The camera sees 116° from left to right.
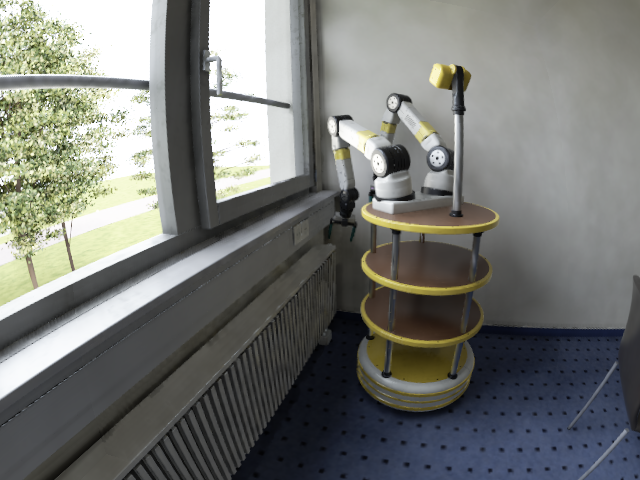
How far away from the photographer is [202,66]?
811 mm

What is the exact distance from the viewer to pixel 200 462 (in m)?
0.664

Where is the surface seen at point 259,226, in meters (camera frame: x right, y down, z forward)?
(-0.220, -0.049, 1.138)

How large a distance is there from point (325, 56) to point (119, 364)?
5.943 ft

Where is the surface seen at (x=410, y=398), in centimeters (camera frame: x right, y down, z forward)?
(39.0, 68.3, 120.8)

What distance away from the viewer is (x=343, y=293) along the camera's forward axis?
82.04 inches

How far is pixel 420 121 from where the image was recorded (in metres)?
1.350

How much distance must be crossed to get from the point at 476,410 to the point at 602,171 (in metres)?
1.511

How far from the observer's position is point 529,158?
57.18 inches

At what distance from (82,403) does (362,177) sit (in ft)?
5.565

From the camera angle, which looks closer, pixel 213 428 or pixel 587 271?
pixel 213 428

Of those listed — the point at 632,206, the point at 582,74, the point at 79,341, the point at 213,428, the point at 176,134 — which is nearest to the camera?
the point at 79,341

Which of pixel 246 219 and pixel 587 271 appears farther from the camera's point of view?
pixel 587 271

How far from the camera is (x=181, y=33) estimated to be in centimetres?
74.2

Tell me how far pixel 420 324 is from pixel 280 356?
0.586 metres

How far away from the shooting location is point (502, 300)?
173.2cm

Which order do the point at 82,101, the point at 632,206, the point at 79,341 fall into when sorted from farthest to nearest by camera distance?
the point at 82,101 → the point at 632,206 → the point at 79,341

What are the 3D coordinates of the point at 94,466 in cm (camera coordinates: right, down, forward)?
(-46.3, 46.5, 41.2)

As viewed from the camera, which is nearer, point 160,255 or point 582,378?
point 160,255

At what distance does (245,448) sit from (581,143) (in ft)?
7.164

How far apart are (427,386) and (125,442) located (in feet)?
3.734

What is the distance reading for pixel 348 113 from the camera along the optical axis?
172.6cm

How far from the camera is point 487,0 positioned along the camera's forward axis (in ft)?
4.074
